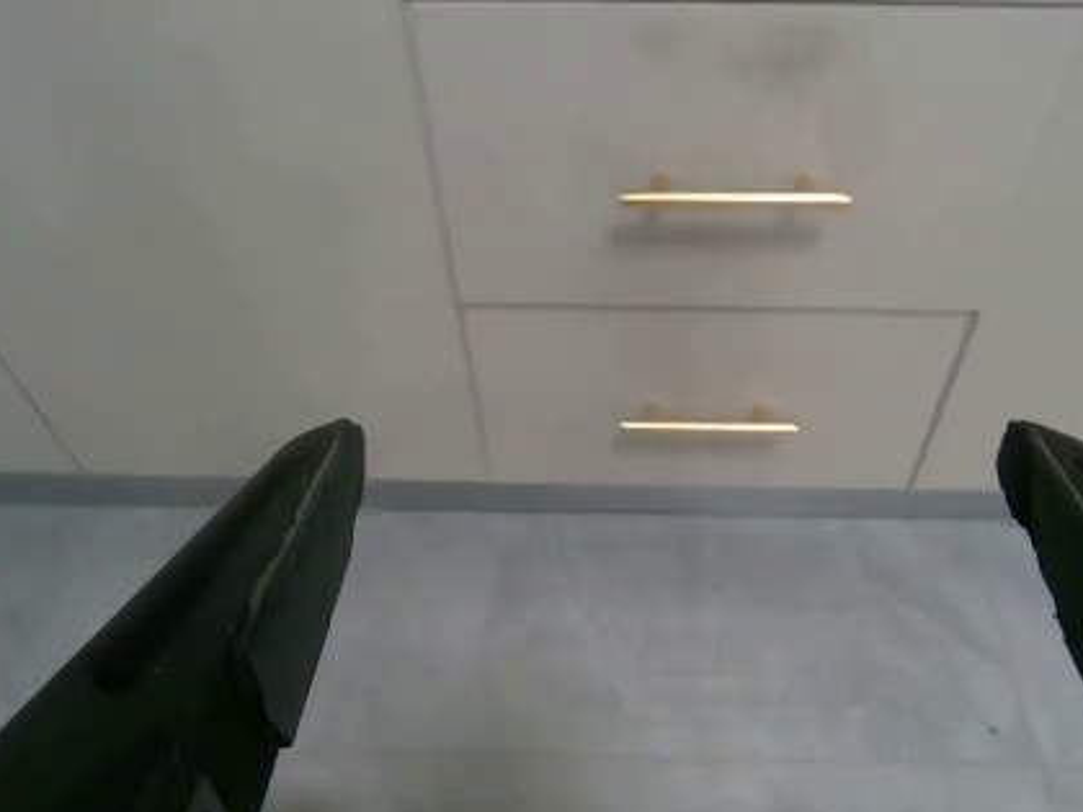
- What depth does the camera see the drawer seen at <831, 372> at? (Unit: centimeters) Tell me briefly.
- Estimated at 72.5 centimeters.
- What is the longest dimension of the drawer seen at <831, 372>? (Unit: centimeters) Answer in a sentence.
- I'd put the drawer seen at <831, 372> at 40.7 centimeters.
